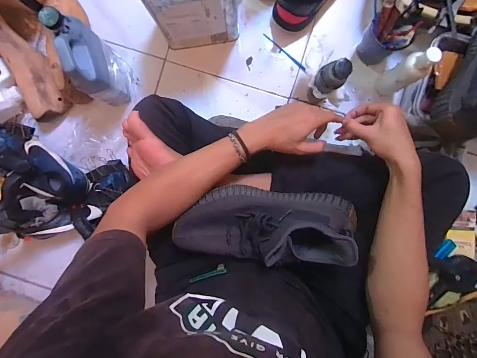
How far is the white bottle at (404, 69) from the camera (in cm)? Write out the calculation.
Edge pixels: (376, 93), (440, 49)
Physical size across the line of sight ≈ 14.9 cm
Size in pixels = √((440 − 376)² + (93 − 49)²) = 78 px
Focal length ≈ 290 px
Depth = focal length × physical size / size in pixels = 290 × 14.9 / 78 = 55.4 cm
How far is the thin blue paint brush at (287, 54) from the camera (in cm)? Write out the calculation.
Edge pixels: (264, 33), (308, 74)
Physical size across the line of sight ≈ 13.8 cm
Size in pixels = √((308 − 264)² + (74 − 33)²) = 60 px
Depth = focal length × physical size / size in pixels = 290 × 13.8 / 60 = 66.7 cm
